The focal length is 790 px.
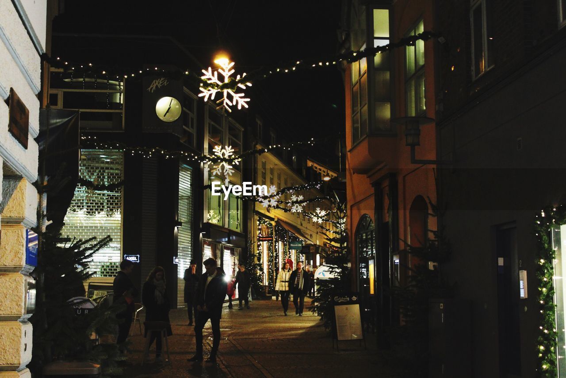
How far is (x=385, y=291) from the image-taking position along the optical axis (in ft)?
44.9

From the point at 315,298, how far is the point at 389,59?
23.6ft

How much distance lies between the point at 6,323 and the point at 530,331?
20.6 feet

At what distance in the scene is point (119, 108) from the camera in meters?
33.1

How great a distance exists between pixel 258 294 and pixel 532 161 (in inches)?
1454

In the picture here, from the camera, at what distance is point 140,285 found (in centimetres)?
3184

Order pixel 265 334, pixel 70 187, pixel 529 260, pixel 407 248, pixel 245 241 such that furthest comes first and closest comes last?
pixel 245 241 → pixel 265 334 → pixel 407 248 → pixel 70 187 → pixel 529 260

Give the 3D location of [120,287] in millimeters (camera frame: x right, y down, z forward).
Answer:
(-2994, 1809, 14617)

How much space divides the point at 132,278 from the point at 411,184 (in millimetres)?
18321

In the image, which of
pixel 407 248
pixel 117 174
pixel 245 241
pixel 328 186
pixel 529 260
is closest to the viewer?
pixel 529 260

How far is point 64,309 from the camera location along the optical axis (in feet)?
29.7

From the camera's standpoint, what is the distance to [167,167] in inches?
1331

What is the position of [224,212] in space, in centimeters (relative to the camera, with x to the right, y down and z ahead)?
(-320, 127, 4319)

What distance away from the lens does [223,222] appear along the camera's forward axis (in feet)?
140

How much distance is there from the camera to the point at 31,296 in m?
8.20

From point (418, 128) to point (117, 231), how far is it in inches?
853

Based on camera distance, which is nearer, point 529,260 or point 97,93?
point 529,260

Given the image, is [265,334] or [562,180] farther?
[265,334]

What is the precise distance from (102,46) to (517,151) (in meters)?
25.9

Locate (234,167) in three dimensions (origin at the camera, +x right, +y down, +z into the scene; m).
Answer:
(-2.80, -1.24, 45.75)

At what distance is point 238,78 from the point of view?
16281 millimetres

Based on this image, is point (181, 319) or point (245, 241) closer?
point (181, 319)

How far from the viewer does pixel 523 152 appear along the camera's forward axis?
33.9 ft
